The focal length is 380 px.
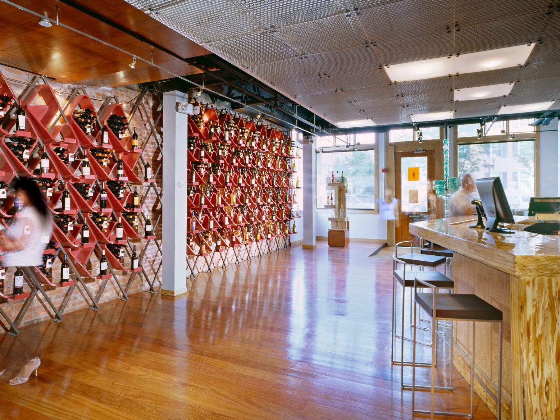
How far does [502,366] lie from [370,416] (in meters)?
0.85

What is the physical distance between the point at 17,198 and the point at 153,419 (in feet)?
8.85

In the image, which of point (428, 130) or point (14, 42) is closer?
point (14, 42)

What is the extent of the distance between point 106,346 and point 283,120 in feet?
17.9

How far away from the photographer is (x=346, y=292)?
540 cm

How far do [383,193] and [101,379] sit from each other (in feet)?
30.0

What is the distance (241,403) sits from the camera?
2486mm

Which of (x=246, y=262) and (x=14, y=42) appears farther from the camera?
(x=246, y=262)

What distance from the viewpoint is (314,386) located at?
108 inches

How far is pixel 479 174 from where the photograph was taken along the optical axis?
32.2 ft

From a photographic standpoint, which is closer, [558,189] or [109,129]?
[109,129]

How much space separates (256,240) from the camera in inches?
330

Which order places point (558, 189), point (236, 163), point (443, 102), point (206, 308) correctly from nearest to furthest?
point (206, 308), point (443, 102), point (236, 163), point (558, 189)

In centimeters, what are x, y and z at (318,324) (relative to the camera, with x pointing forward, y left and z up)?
(409, -40, -121)

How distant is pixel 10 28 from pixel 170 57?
140cm

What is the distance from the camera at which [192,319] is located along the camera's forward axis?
4.16 metres

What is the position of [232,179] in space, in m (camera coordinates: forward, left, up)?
(7.40, 0.93, 0.59)

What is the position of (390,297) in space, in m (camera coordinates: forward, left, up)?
(5.16, -1.44, -1.15)

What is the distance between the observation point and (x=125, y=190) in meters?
5.06

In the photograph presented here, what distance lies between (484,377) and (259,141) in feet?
21.9

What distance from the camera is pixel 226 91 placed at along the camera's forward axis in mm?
6534

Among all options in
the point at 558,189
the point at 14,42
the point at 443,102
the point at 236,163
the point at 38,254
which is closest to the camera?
the point at 14,42

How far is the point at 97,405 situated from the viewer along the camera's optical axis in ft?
7.94
